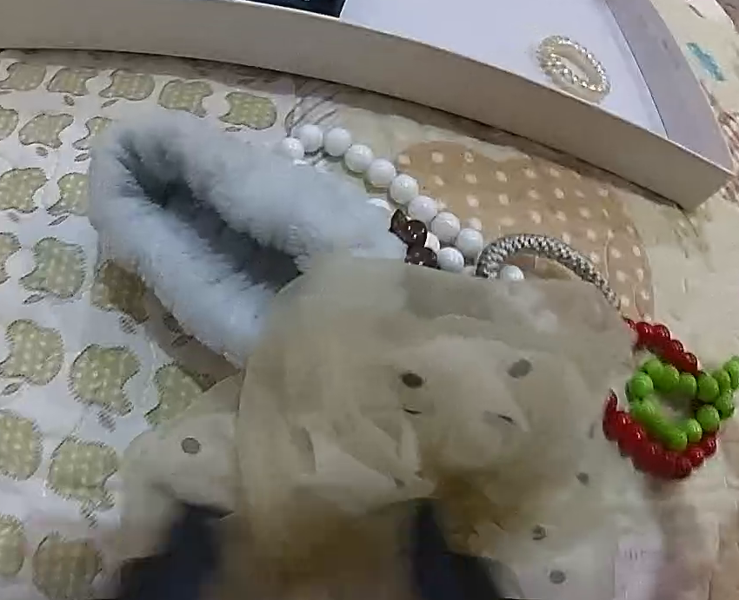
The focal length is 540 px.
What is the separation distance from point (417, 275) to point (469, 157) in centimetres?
11.1

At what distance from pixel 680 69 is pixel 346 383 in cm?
29.0

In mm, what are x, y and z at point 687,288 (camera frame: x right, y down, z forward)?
(144, -10, 212)

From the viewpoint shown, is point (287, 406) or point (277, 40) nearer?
point (287, 406)

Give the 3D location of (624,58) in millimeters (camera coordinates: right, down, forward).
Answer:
(160, -154, 283)

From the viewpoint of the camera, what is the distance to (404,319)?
0.101 m

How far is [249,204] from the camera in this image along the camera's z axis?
0.111m

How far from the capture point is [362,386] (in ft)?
0.314

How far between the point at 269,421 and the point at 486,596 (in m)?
0.051

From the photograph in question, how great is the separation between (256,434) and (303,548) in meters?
0.024

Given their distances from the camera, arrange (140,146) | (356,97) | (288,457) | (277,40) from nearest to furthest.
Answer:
(288,457) → (140,146) → (277,40) → (356,97)

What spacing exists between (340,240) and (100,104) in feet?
0.386

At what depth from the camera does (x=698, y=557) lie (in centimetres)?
15.9

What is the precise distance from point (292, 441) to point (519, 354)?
0.150ft

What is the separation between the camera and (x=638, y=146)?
201 mm

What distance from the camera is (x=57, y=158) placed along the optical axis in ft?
0.494

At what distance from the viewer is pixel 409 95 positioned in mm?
196

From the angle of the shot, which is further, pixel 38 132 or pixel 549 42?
pixel 549 42

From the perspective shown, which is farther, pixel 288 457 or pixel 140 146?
pixel 140 146

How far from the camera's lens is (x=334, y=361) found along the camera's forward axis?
3.83 inches

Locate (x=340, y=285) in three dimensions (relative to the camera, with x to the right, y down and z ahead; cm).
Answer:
(-0.6, -0.3, 10.3)

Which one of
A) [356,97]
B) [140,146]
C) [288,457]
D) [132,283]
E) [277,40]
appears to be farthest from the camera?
[356,97]

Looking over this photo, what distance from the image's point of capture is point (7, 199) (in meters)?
0.140
